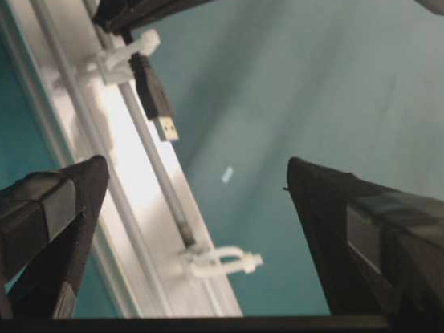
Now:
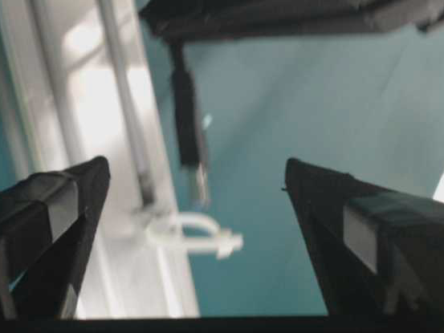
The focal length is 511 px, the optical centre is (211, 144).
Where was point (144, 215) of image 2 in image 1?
[187, 254]
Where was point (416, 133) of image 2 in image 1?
[429, 143]
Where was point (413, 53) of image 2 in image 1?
[409, 73]
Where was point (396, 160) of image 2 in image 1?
[414, 171]
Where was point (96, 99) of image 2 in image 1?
[135, 173]
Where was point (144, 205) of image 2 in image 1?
[186, 247]
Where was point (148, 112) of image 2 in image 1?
[176, 175]
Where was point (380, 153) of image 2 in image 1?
[396, 168]
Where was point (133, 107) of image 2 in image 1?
[164, 173]
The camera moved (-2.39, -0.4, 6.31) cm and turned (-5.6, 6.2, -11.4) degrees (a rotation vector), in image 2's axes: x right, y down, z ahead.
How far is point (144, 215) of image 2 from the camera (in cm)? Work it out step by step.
In image 1: (187, 254)
Lens distortion: small
With the camera's turn undone = (187, 254) rotated by (5.6, -6.2, 11.4) degrees = (116, 192)
Parallax in x = 116 - 144 = -28 px
Pixels from centre = 116 - 211 = -95 px
Depth = (focal length * move right - pixels from centre * move ahead) / parallax = (511 * (-2.39) - (-95) * 6.31) / (-28) = (-1221.29 - (-599.45)) / (-28) = -621.84 / (-28) = 22.2 cm
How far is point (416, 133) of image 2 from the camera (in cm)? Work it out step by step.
In image 1: (429, 143)
Lens distortion: small
With the camera's turn undone = (429, 143) rotated by (5.6, -6.2, 11.4) degrees = (368, 130)
Parallax in x = 368 - 416 = -48 px
Pixels from centre = 368 - 211 = 157 px
Depth = (focal length * move right - pixels from centre * move ahead) / parallax = (511 * (-2.39) - 157 * 6.31) / (-48) = (-1221.29 - 990.67) / (-48) = -2211.96 / (-48) = 46.1 cm
